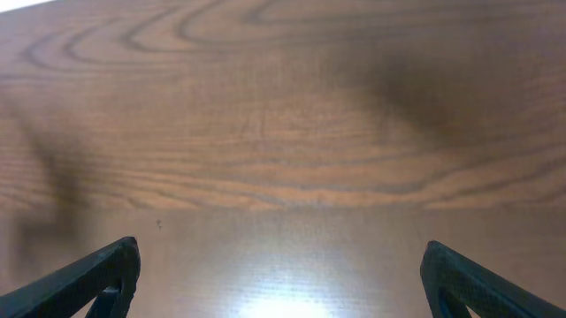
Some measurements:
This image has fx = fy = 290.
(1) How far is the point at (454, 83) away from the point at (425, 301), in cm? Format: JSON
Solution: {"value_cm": 21.6}
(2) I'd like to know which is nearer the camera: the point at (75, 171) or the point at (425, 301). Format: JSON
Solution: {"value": "point at (425, 301)"}
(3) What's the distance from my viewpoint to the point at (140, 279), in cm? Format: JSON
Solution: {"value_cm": 34.4}
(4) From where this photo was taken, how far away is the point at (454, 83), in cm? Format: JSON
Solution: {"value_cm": 29.1}
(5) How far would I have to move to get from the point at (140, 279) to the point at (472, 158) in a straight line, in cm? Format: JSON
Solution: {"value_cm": 39.0}
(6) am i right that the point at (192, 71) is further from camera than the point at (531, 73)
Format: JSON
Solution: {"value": true}
